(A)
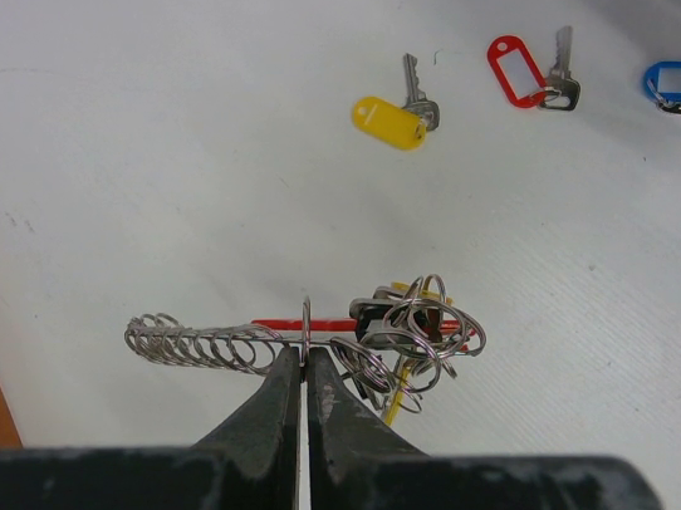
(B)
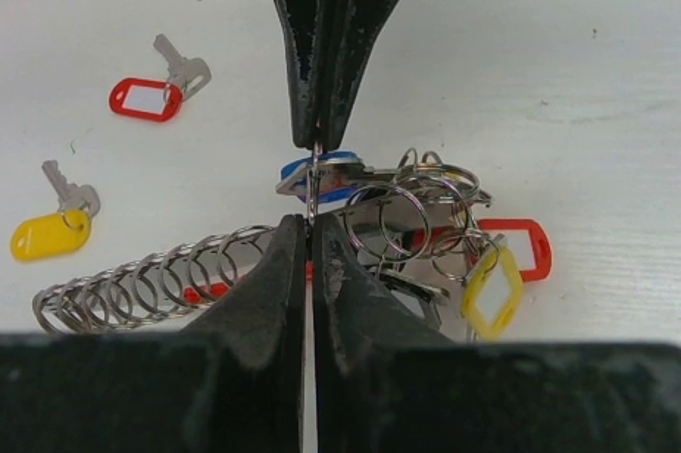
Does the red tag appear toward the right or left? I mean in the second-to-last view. right
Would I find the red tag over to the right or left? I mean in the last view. left
